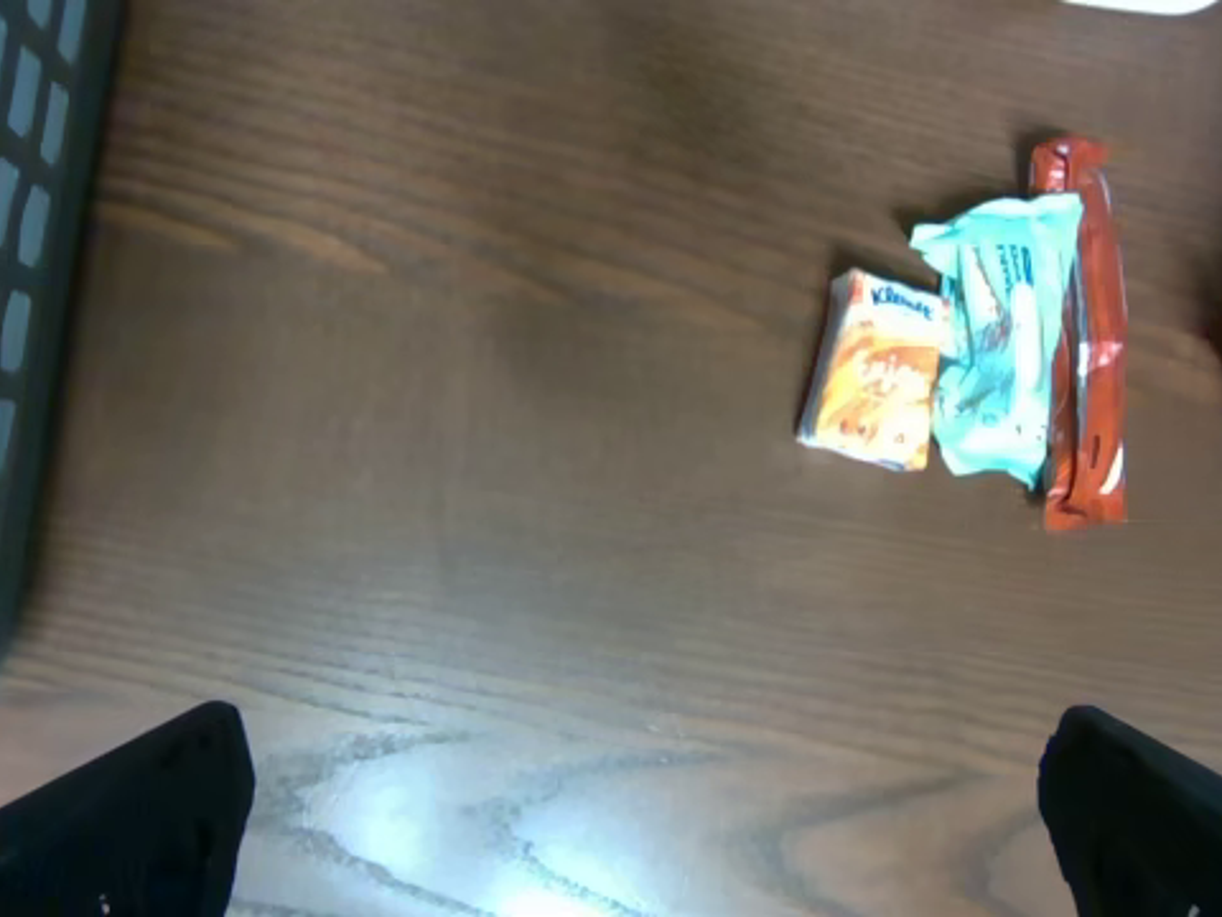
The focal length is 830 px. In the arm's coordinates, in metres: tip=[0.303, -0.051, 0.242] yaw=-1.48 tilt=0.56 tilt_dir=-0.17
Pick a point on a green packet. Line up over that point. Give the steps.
Green packet: pixel (999, 253)
Going straight down, the gripper lands at: (543, 592)
Offset right in the image ~ 0.179 m
Offset up in the image ~ 0.139 m
Image right, in the arm's axes = (cos(yaw), sin(yaw)) = (cos(-1.48), sin(-1.48)) = (0.091, -0.996)
Image up, in the arm's axes = (-sin(yaw), cos(yaw)) = (0.996, 0.091)
Move = offset right * image right + offset up * image up = 0.179 * (0.091, -0.996) + 0.139 * (0.996, 0.091) = (0.155, -0.166) m
Target = tip + move = (0.303, -0.051) + (0.155, -0.166) = (0.458, -0.217) m
Distance to move = sqrt(0.155**2 + (-0.166)**2) = 0.227 m
Lined up already (within 0.02 m)? 0.227 >= 0.02, so no
